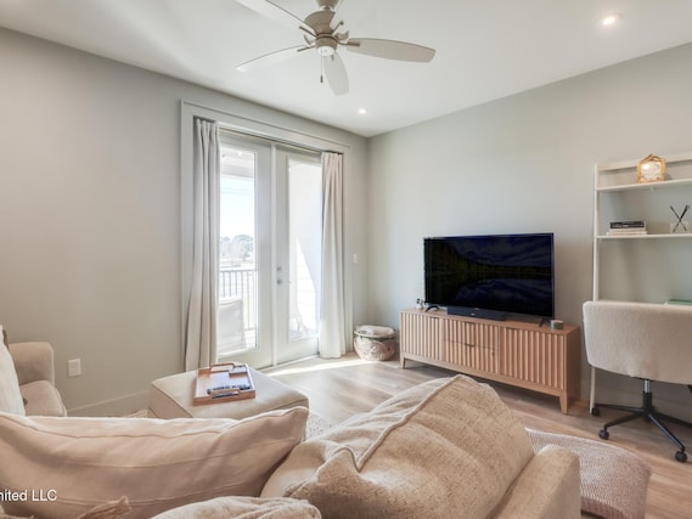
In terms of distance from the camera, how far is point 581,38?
2.41m

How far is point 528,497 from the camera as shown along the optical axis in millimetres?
731

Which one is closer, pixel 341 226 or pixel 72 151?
pixel 72 151

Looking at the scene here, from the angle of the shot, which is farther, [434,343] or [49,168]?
[434,343]

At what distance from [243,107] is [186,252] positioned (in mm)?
1482

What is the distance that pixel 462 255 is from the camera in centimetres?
341

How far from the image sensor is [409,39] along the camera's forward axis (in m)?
2.40

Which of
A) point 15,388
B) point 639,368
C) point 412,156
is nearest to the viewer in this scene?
point 15,388

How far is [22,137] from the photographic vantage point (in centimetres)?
226

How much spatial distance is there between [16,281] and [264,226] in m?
1.96

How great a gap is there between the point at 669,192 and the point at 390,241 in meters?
2.53

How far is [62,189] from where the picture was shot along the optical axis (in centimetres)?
241

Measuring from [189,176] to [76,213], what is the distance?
857mm

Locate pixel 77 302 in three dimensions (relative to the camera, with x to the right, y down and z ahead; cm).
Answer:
(-192, 30, 247)

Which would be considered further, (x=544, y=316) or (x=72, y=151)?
(x=544, y=316)

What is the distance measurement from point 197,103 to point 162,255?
134 centimetres

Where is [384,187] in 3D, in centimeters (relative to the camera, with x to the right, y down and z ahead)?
(48, -90, 442)

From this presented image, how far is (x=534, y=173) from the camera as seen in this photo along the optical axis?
3.22 m

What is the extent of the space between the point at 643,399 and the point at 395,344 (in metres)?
2.22

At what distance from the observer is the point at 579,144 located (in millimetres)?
2969

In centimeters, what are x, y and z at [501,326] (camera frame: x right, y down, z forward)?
(131, 57, 301)

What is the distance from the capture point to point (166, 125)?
2869 mm

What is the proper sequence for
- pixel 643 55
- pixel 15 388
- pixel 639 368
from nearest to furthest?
pixel 15 388
pixel 639 368
pixel 643 55
